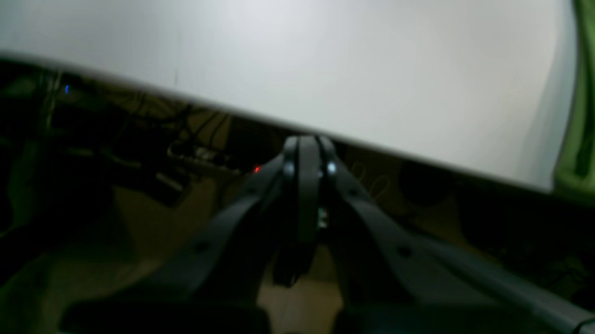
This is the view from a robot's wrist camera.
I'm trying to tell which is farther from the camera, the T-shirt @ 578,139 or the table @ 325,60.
T-shirt
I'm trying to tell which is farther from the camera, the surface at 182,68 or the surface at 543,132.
surface at 543,132
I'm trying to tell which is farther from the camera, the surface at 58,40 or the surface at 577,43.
surface at 577,43
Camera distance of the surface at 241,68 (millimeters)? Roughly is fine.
152
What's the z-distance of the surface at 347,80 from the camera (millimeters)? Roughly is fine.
160
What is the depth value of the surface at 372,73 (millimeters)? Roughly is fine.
162
